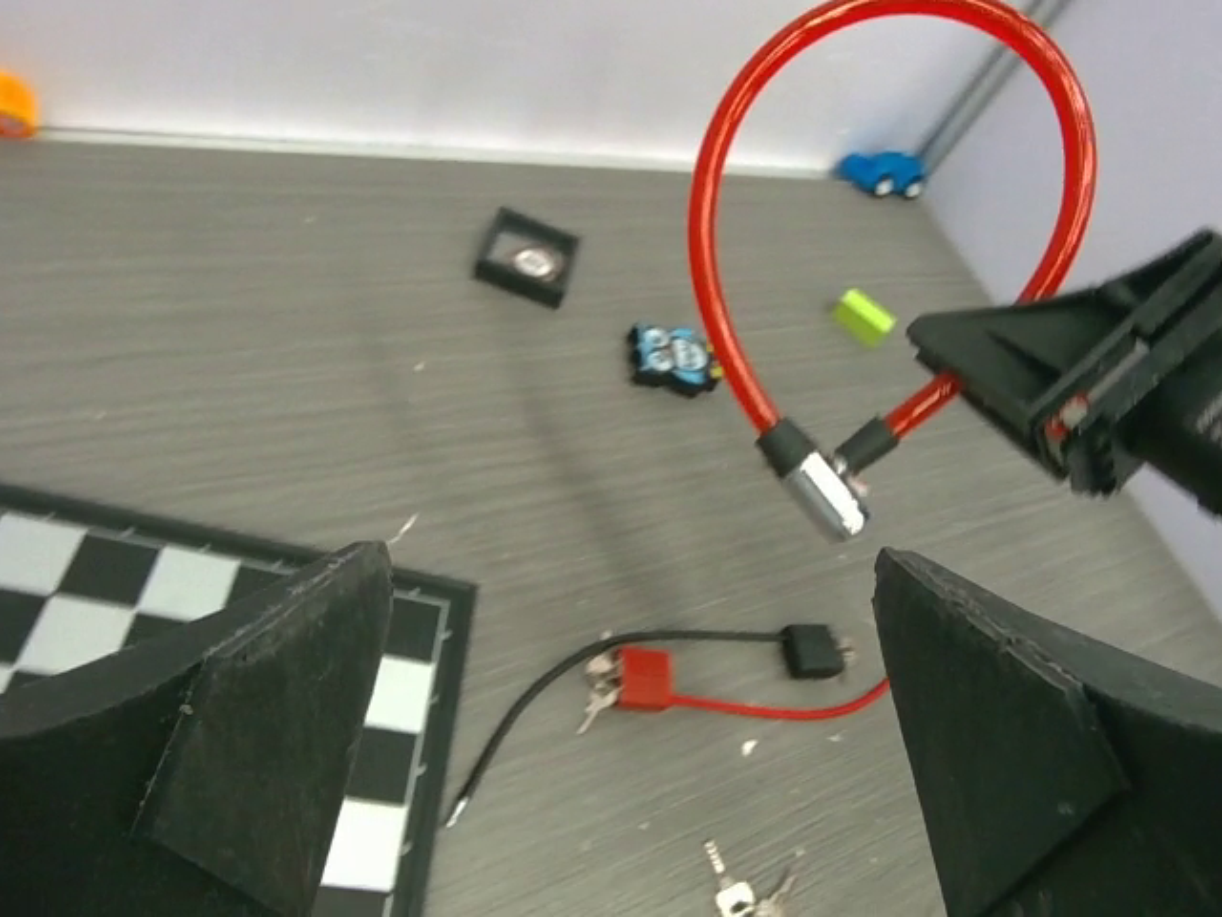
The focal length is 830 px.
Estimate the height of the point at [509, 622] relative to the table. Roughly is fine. ~0 inches
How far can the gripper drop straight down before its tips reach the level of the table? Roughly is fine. ~12 inches
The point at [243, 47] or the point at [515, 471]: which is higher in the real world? the point at [243, 47]
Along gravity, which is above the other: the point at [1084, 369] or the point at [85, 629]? the point at [1084, 369]
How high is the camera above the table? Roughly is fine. ~17 inches
